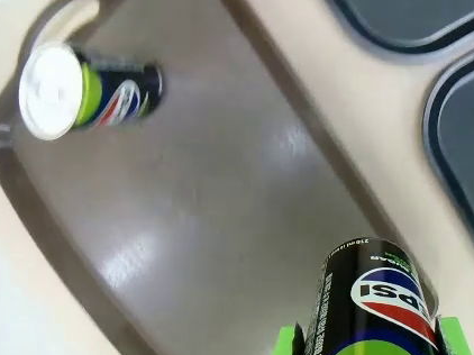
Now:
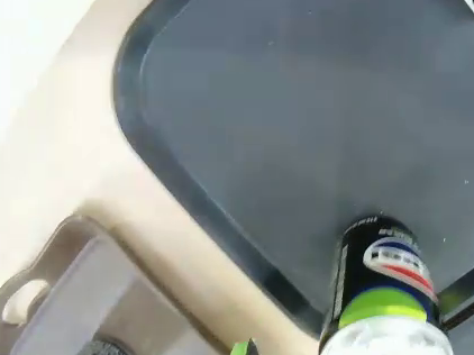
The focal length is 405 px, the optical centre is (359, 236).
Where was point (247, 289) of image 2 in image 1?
[301, 3]
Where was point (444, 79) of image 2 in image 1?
out of view
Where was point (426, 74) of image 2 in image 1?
out of view
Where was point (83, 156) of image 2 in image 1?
out of view
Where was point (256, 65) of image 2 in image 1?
out of view
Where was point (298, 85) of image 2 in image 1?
out of view
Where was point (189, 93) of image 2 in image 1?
out of view
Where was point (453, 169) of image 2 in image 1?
out of view
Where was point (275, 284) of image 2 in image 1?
out of view
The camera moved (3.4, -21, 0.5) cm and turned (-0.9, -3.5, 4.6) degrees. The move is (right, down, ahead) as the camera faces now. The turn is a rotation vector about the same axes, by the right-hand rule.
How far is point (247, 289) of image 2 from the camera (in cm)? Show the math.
In image 1: (301, 3)
Lens distortion: too large to triangulate
Estimated depth ~ 26.2 cm
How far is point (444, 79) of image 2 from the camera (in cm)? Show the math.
In image 1: out of view, so can't triangulate
Estimated depth ~ 21.4 cm
